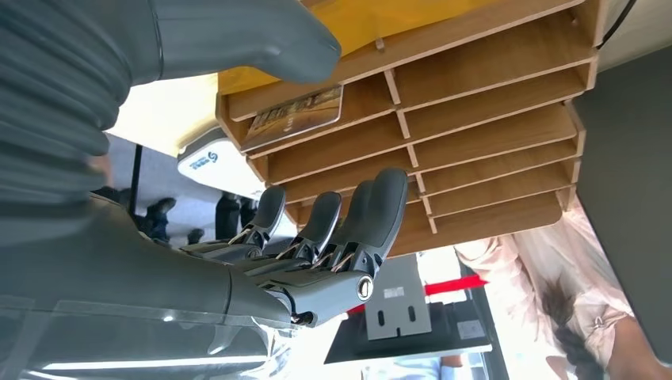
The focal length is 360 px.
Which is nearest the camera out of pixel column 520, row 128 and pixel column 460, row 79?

That's pixel column 460, row 79.

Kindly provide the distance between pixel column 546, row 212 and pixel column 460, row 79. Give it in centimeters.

About 17.2 cm.

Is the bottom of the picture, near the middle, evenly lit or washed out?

Washed out and overly bright

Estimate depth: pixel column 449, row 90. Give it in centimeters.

I'd say 23.4 cm.

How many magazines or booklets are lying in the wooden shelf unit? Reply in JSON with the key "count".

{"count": 1}

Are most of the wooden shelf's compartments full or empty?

Most of the compartments are empty.

